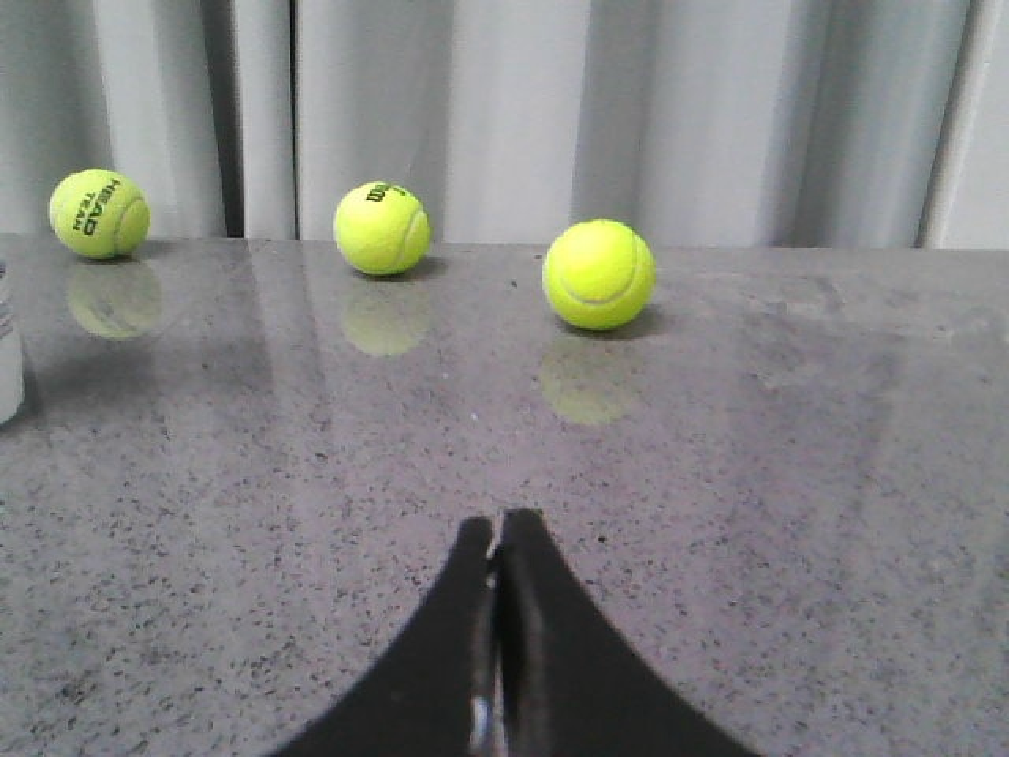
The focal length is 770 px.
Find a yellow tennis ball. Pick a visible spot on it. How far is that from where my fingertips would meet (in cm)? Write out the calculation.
Where the fingertips would meet: at (519, 573), depth ≈ 11.7 cm
Yellow tennis ball: at (596, 267), depth ≈ 43.7 cm
Ahead = object depth - fingertip depth = 43.7 - 11.7 = 32.0 cm
Right of the fingertips ≈ 5.2 cm
Down from the fingertips ≈ -8.4 cm
Distance = √(ahead² + right² + down²) = √(32.0² + 5.2² + (-8.4)²) = 33.5 cm
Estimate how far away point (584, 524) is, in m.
0.288
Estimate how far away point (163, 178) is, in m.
0.629
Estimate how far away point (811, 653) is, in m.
0.231
